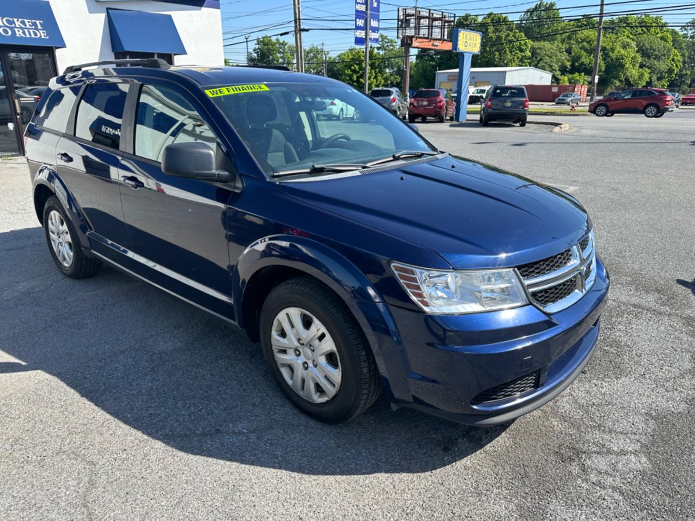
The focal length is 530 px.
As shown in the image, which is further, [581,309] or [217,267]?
[217,267]

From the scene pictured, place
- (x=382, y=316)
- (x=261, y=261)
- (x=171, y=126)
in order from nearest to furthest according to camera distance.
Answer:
(x=382, y=316), (x=261, y=261), (x=171, y=126)

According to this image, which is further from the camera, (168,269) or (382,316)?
(168,269)

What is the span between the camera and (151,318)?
420 centimetres

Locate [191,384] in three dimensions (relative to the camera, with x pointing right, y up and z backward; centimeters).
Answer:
(-96, -76, -328)

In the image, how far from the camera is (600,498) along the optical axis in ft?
7.79

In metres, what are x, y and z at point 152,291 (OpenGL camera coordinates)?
(-1.72, -0.27, -4.71)

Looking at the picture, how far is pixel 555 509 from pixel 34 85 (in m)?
15.1

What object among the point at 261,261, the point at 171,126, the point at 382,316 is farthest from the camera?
the point at 171,126

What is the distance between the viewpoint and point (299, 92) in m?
3.71

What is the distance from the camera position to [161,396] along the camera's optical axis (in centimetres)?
316

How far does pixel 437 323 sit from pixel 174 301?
9.39ft

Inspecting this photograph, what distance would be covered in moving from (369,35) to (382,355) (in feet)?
91.7

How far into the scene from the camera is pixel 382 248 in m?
2.39

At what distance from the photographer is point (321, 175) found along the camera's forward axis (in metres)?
3.04

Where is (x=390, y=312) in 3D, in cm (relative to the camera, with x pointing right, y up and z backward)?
(19, -23, -237)

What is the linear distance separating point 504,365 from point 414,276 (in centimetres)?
55

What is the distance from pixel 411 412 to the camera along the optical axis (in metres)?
3.02

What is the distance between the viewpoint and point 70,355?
3.63 m

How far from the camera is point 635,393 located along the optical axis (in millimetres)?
3154

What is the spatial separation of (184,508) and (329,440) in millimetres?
778

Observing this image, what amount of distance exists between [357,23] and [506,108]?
9.43 meters

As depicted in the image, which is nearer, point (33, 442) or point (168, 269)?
point (33, 442)
